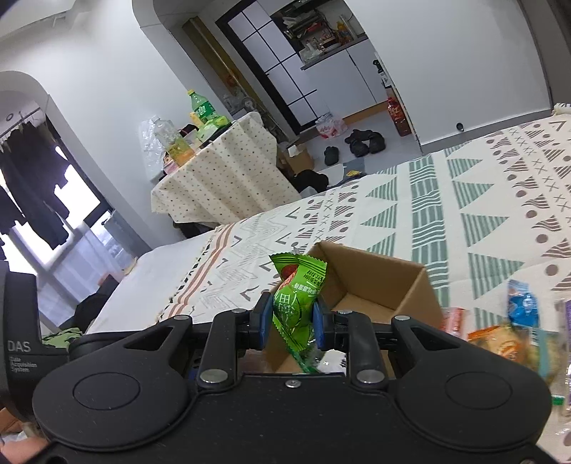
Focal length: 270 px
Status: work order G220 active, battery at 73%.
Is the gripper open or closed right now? Closed around a packet
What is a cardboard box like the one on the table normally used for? Storing or carrying things
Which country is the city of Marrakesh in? Marrakesh is in Morocco.
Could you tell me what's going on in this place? A black gripper is holding a shiny green packet by an open cardboard box on a table with a patterned cloth. More colourful packets lie on the right side of the table. Behind it are another cloth-covered table with bottles on it, white walls and some dark clothes hanging near a window.
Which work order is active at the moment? The active work order is G220.
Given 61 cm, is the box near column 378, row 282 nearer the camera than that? Yes
